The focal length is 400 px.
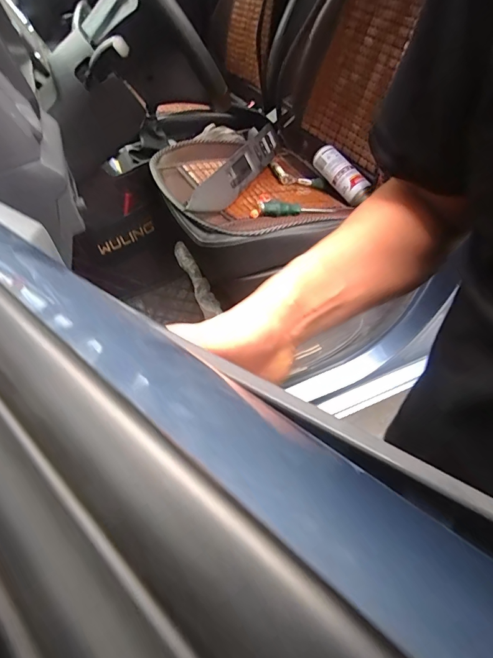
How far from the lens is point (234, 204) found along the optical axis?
0.857 m

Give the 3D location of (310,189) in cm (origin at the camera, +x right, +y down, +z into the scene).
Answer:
(15.6, -33.7, 96.4)

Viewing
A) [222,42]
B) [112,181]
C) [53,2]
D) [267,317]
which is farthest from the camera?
[222,42]

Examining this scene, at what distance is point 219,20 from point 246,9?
0.113m

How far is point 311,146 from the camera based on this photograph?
3.879 ft

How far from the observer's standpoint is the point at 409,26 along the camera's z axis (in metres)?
0.803

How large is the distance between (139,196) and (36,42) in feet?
1.359

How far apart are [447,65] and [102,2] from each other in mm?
604

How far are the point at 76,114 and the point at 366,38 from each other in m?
0.647

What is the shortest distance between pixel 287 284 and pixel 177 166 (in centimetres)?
77.7

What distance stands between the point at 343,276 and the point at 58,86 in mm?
582

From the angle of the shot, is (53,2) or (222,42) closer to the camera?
(53,2)

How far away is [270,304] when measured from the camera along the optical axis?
27.6 centimetres

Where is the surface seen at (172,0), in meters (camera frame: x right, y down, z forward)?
(-0.111, -0.493, 0.600)

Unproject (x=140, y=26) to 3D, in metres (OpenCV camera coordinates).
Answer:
(-0.158, -0.453, 0.598)

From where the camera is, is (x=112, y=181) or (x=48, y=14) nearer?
(x=112, y=181)

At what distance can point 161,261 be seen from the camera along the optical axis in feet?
3.743

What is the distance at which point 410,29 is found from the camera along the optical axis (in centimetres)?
80.4

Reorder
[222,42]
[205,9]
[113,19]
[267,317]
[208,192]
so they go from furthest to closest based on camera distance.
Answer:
1. [205,9]
2. [222,42]
3. [208,192]
4. [113,19]
5. [267,317]

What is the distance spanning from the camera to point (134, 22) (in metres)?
0.579

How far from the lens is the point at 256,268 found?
2.689 ft

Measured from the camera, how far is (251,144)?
94.7 cm
